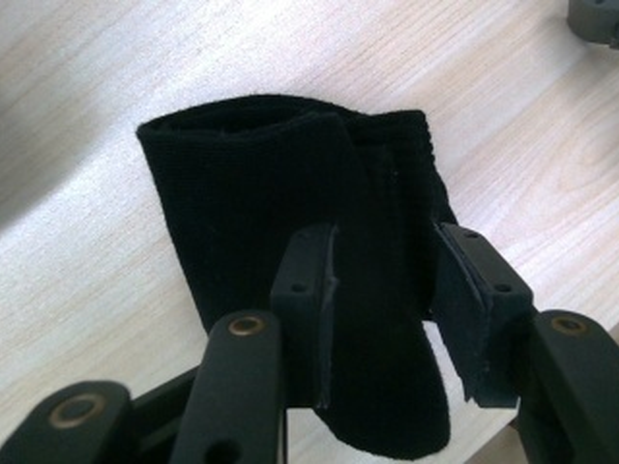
Pixel (95, 300) lies at roughly 141 millimetres from the camera.
Along the optical axis, pixel (523, 240) is offset behind pixel (64, 242) by 27 millimetres.
As far as I can tell, pixel (382, 261) is 94 millimetres from the camera.
Pixel (318, 28) has a depth from the camera of 137 millimetres.
The straight-line distance between pixel (318, 28) and pixel (95, 300) is 115 millimetres.
